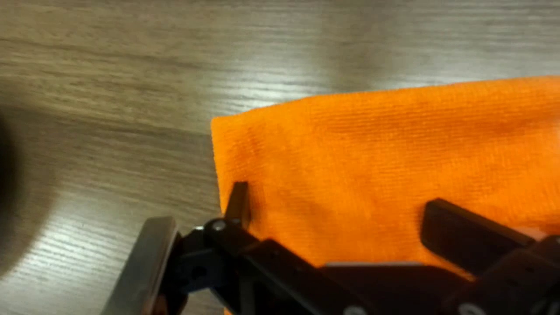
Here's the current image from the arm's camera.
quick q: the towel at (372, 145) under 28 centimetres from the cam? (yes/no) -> Yes.
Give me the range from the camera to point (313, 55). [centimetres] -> 17.3 centimetres from the camera.
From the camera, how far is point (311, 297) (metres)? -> Close to 0.074 metres.
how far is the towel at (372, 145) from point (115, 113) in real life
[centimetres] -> Straight line: 15.1 centimetres.
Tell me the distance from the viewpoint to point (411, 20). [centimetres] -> The camera is 16.4 centimetres from point (411, 20).
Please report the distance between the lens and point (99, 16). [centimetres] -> That's 20.8 centimetres.
